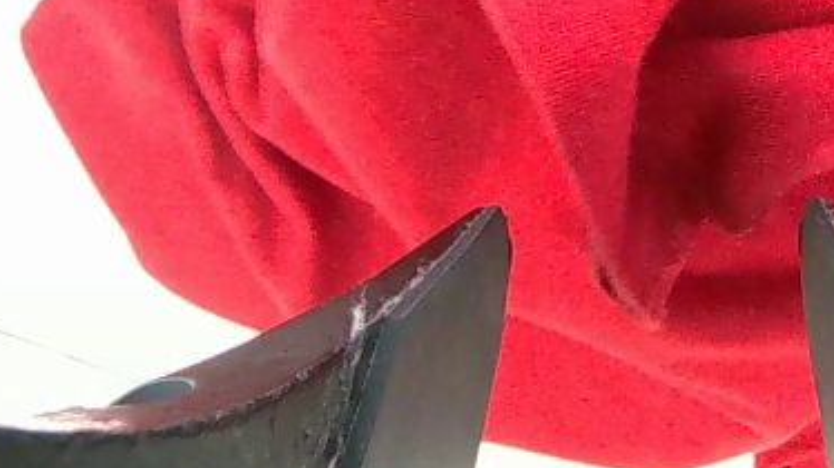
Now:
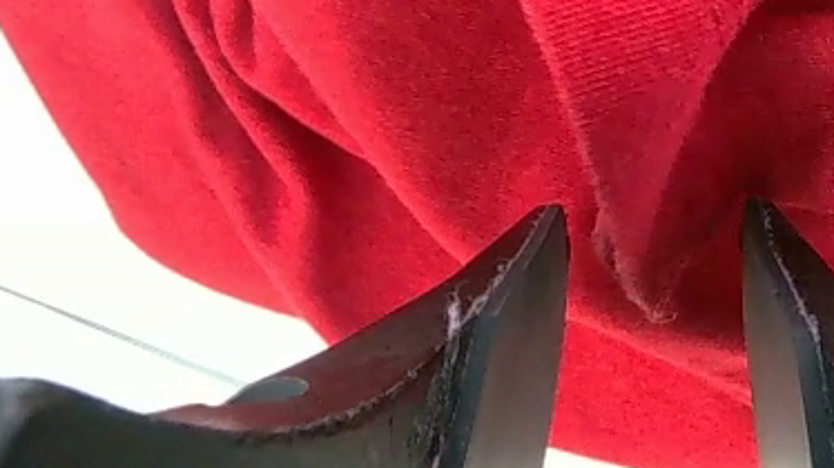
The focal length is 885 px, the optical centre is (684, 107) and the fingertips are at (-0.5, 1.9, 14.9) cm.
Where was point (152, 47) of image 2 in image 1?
[173, 104]
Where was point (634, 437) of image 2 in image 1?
[593, 434]
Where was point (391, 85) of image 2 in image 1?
[382, 125]
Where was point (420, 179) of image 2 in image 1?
[407, 206]
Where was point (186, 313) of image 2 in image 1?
[196, 340]
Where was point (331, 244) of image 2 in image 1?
[329, 271]
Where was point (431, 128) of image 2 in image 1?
[417, 161]
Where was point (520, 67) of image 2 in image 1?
[490, 109]
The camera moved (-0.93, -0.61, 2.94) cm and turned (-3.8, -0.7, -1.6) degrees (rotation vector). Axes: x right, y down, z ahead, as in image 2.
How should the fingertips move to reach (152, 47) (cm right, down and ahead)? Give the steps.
Same point in image 1: (173, 104)
Lens distortion: small
Corrected for the turn = (173, 104) rotated by (3.8, 0.7, 1.6) degrees = (187, 31)
Disparity in x = 187 - 152 = 35 px
Pixels from centre = 187 - 684 = -497 px
Depth = (focal length · move right - pixels from centre · move ahead) / disparity = (885 · (-0.93) - (-497) · 2.94) / 35 = (-823.05 - (-1461.18)) / 35 = 638.13 / 35 = 18.2 cm
Right of the camera ≈ -11.1 cm
Down from the camera ≈ -1.2 cm
From the fingertips = (right, down, depth) - fingertips = (-11.1, -1.2, 18.2) - (-0.5, 1.9, 14.9) = (-10.6, -3.1, 3.3) cm
Between the fingers? no
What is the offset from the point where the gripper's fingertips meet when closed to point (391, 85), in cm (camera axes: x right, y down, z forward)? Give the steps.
Same point in image 1: (382, 125)
Lens distortion: small
Corrected for the turn = (382, 125) rotated by (3.8, 0.7, 1.6) degrees = (394, 58)
Disparity in y = 58 - 85 = -27 px
Pixels from centre = 58 - 107 = -49 px
Depth = (focal length · move down - pixels from centre · move ahead) / disparity = (885 · (-0.61) - (-49) · 2.94) / (-27) = (-539.85 - (-144.06)) / (-27) = -395.79 / (-27) = 14.7 cm
Right of the camera = (x - centre x) · depth / focal length = (391 - 684) · 14.7 / 885 = -4.9 cm
Down from the camera = (y - centre y) · depth / focal length = (85 - 107) · 14.7 / 885 = -0.4 cm
From the fingertips = (right, down, depth) - fingertips = (-4.9, -0.4, 14.7) - (-0.5, 1.9, 14.9) = (-4.4, -2.3, -0.2) cm
Between the fingers? no
